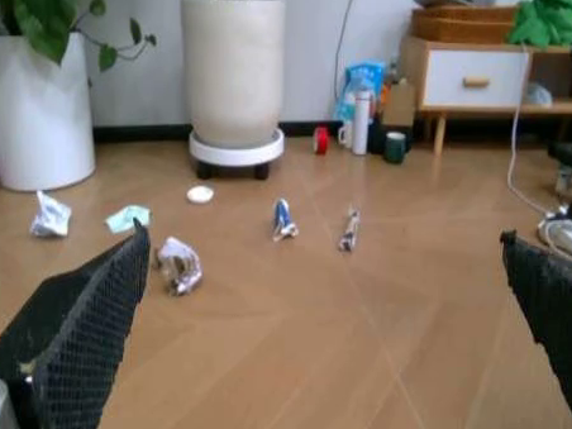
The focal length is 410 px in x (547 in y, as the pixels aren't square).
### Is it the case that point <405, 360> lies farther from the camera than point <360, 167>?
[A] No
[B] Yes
A

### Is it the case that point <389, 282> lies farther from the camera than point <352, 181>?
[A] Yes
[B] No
B

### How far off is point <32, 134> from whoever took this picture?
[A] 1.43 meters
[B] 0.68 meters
A

